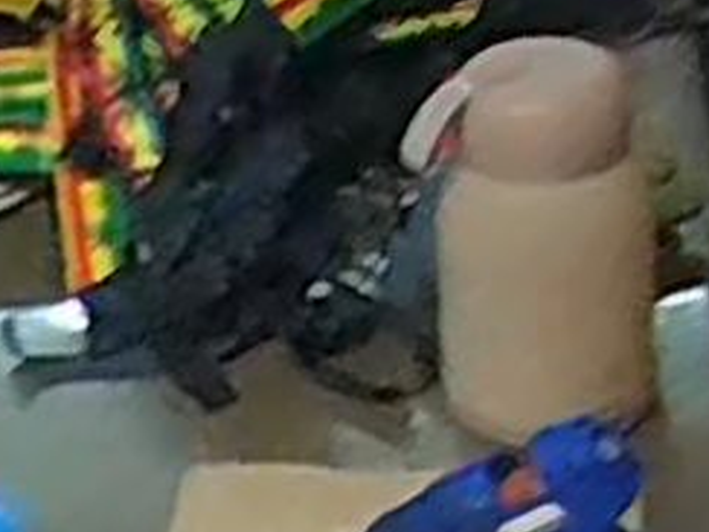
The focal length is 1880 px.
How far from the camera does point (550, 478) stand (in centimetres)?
52.6

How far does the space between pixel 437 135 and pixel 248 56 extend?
0.145 m

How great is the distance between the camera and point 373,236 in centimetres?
76.5

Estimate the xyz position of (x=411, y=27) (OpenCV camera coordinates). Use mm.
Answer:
(27, -113, 893)

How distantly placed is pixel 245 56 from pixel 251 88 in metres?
0.014

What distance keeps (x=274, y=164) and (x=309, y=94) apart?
0.135 feet

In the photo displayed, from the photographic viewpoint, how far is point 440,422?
0.703 meters

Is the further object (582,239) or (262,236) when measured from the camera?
(262,236)

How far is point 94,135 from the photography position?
2.559ft

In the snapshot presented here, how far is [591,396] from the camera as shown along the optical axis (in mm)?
737

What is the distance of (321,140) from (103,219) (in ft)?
0.314

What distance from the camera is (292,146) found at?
76.8 cm

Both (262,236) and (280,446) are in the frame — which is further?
(262,236)

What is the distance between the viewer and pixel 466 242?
26.69 inches

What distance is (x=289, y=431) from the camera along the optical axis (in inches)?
26.96

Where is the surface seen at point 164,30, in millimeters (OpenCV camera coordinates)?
(-78, -96, 769)

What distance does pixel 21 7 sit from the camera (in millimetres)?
886

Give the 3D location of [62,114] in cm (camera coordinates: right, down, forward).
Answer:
(-12.6, -6.5, 81.0)

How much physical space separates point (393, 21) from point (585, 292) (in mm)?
249

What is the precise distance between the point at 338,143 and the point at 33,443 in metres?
0.179
